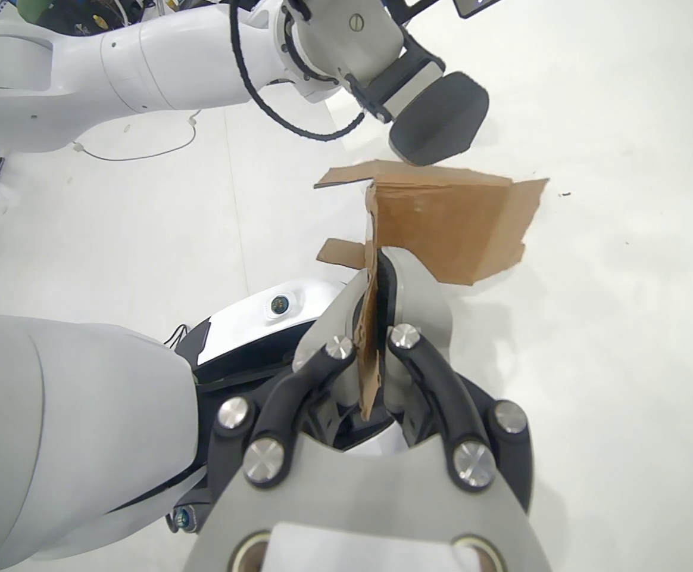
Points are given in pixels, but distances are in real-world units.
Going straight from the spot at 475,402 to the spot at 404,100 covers 16.2 cm.
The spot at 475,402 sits 7.5 cm from the camera.
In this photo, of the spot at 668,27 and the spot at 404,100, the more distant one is the spot at 668,27.
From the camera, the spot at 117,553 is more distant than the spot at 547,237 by 76.8 cm.
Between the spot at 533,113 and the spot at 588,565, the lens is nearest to the spot at 588,565.
